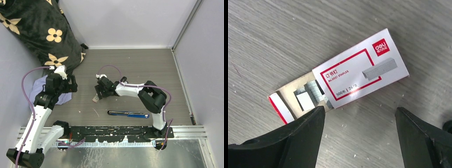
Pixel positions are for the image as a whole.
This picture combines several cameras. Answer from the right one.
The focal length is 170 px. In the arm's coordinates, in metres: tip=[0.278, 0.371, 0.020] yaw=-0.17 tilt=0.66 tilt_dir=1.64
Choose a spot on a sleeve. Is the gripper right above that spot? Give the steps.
Sleeve: at (378, 65)
Where the gripper would land: (361, 107)
Offset right in the image ≈ 0.016 m
Offset up in the image ≈ 0.039 m
Image right, in the arm's axes = (cos(yaw), sin(yaw)) = (cos(-0.17), sin(-0.17)) = (0.986, -0.169)
Image up, in the arm's axes = (-sin(yaw), cos(yaw)) = (0.169, 0.986)
Move = offset right * image right + offset up * image up = 0.016 * (0.986, -0.169) + 0.039 * (0.169, 0.986) = (0.022, 0.036) m
New position = tip + move = (0.278, 0.371) + (0.022, 0.036) = (0.300, 0.407) m
Length of the move = sqrt(0.022^2 + 0.036^2) = 0.042 m
Lined up (within 0.02 m)? 0.042 >= 0.02, so no
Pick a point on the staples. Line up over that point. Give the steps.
Staples: at (352, 77)
Where the gripper would land: (361, 107)
Offset right in the image ≈ -0.005 m
Offset up in the image ≈ 0.031 m
Image right, in the arm's axes = (cos(yaw), sin(yaw)) = (cos(-0.17), sin(-0.17)) = (0.986, -0.169)
Image up, in the arm's axes = (-sin(yaw), cos(yaw)) = (0.169, 0.986)
Move = offset right * image right + offset up * image up = -0.005 * (0.986, -0.169) + 0.031 * (0.169, 0.986) = (0.000, 0.031) m
New position = tip + move = (0.278, 0.371) + (0.000, 0.031) = (0.278, 0.402) m
Length of the move = sqrt(0.000^2 + 0.031^2) = 0.031 m
Lined up to begin with (within 0.02 m)? 0.031 >= 0.02, so no
